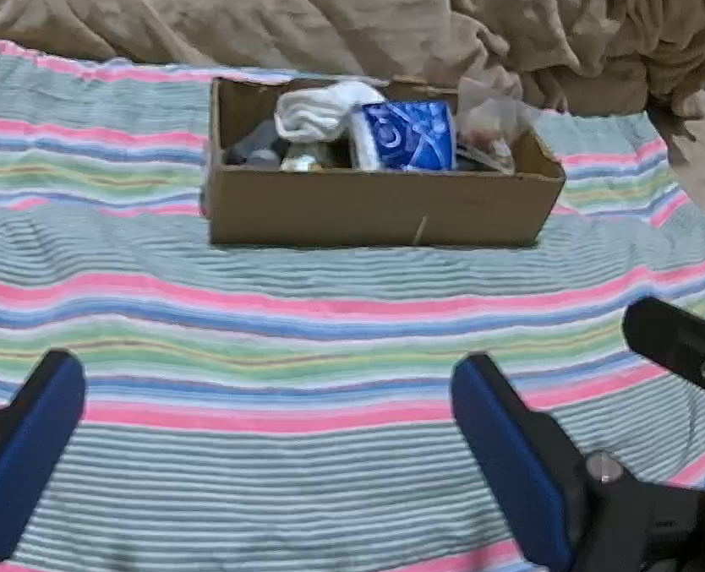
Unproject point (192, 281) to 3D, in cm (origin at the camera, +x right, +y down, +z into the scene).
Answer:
(-9.6, -0.2, 30.2)

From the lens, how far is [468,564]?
0.244 metres

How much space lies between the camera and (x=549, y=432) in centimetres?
9.2

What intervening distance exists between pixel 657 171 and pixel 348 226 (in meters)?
0.431

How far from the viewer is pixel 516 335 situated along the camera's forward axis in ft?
1.113

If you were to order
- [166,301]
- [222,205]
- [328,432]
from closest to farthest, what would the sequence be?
[328,432]
[166,301]
[222,205]

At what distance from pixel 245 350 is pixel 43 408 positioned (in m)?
0.195

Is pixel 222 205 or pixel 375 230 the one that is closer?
pixel 222 205

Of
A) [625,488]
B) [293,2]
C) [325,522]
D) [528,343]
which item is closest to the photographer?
[625,488]

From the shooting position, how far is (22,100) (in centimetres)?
36.1

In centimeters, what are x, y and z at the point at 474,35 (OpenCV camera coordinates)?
(14.0, -26.0, 49.9)

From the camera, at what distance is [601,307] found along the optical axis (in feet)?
1.235

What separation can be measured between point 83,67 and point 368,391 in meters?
0.389

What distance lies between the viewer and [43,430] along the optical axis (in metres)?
0.087

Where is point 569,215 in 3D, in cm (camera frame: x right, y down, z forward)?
(20.1, -5.8, 44.4)

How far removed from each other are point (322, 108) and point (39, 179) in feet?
0.755

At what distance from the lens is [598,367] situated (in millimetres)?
334

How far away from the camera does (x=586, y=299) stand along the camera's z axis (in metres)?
0.381

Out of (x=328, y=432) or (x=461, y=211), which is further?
(x=461, y=211)

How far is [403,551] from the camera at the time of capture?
0.769 feet

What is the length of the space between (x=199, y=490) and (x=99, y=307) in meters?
0.121

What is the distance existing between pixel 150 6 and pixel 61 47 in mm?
109

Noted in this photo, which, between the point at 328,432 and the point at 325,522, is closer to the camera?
the point at 325,522
